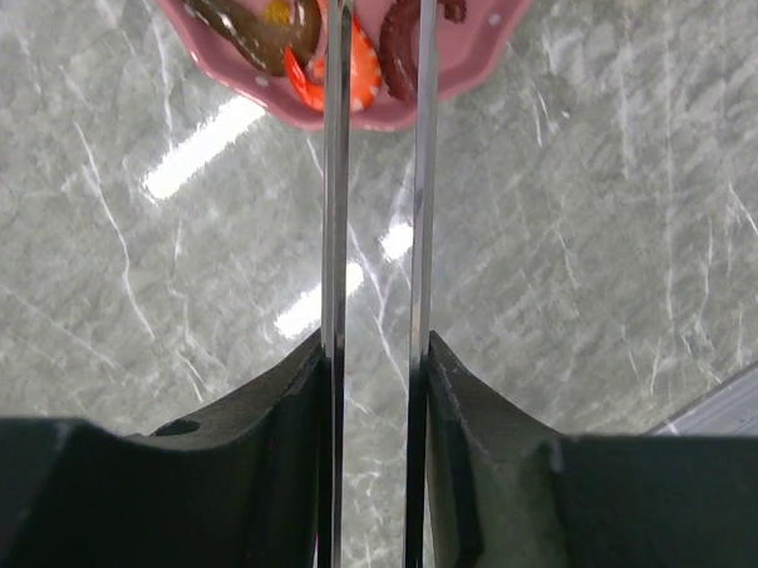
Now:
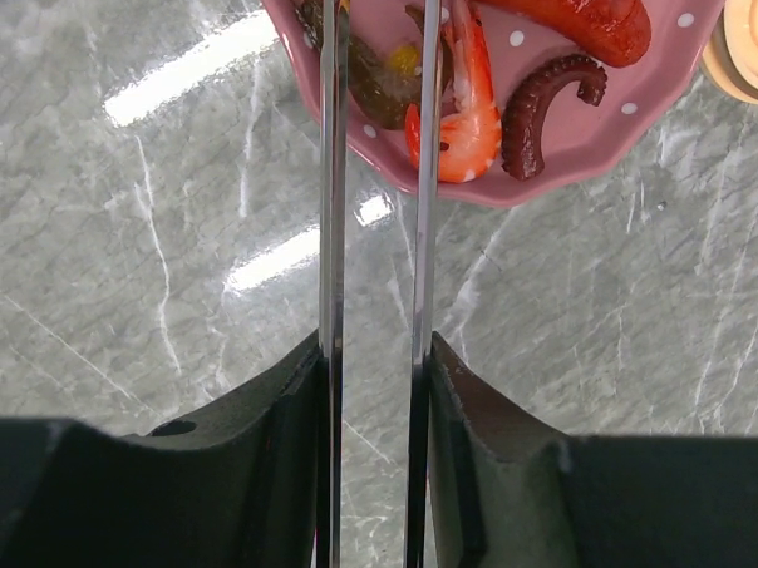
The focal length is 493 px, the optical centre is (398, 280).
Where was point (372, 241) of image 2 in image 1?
[295, 187]
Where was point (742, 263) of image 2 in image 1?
[671, 160]
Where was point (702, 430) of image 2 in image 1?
[687, 348]
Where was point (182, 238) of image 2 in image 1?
[130, 209]
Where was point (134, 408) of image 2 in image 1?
[120, 377]
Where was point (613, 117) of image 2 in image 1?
[482, 30]
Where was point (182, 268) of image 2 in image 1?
[136, 237]
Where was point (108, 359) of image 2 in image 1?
[89, 331]
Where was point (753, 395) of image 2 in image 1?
[732, 302]
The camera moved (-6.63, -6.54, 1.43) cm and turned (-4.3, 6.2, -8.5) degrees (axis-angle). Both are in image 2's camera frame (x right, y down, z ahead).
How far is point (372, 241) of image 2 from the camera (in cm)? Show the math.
Match in image 1: (295, 187)
Lens distortion: small
With the camera's turn undone = (295, 187) rotated by (4.3, -6.2, 8.5) degrees = (254, 126)
Parallax in x = 254 - 372 = -118 px
Pixels from centre = 254 - 398 = -144 px
Depth = (focal length * move right - pixels from centre * move ahead) / parallax = (493 * (-6.63) - (-144) * 1.43) / (-118) = (-3268.59 - (-205.92)) / (-118) = -3062.67 / (-118) = 26.0 cm
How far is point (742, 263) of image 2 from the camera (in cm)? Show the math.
Match in image 1: (671, 160)
Lens distortion: small
With the camera's turn undone = (671, 160) rotated by (4.3, -6.2, 8.5) degrees = (626, 164)
Parallax in x = 626 - 742 = -116 px
Pixels from centre = 626 - 398 = 228 px
Depth = (focal length * move right - pixels from centre * move ahead) / parallax = (493 * (-6.63) - 228 * 1.43) / (-116) = (-3268.59 - 326.04) / (-116) = -3594.63 / (-116) = 31.0 cm
